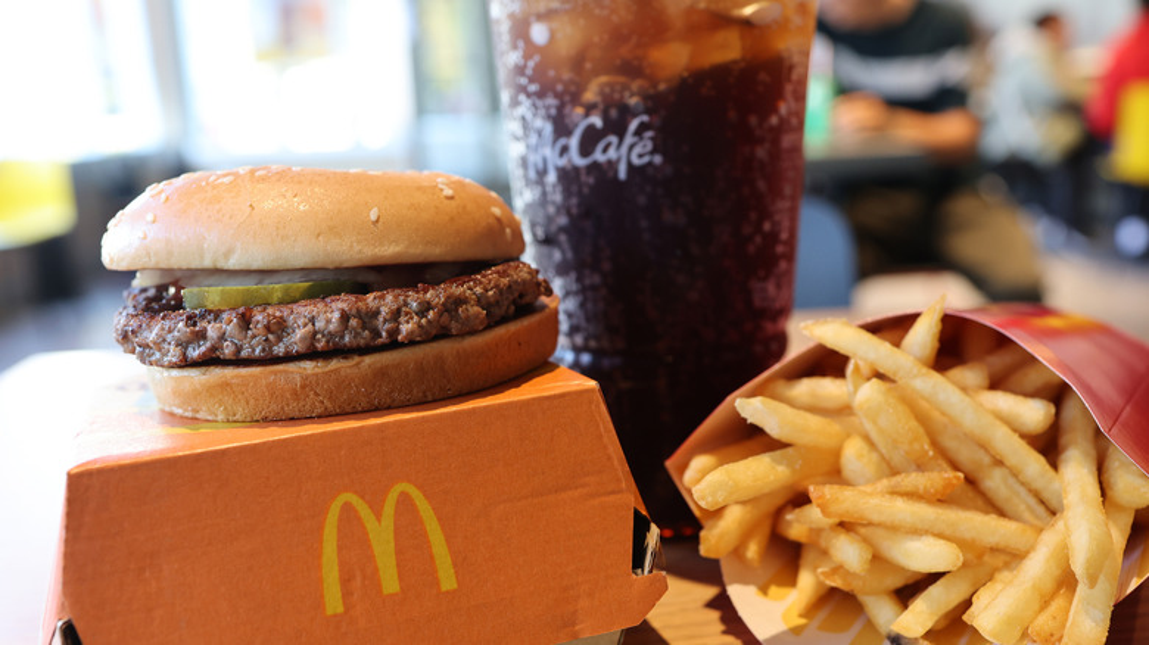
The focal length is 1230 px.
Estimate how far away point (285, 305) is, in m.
0.281
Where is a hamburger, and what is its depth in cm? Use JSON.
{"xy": [323, 290], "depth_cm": 28.6}
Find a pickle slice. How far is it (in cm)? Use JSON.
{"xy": [262, 293], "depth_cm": 28.4}
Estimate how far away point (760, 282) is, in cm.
36.5
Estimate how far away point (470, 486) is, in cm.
26.9
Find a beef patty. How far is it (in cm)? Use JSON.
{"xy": [321, 320], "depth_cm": 27.4}
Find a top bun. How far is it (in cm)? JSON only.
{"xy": [308, 220], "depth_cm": 27.6}
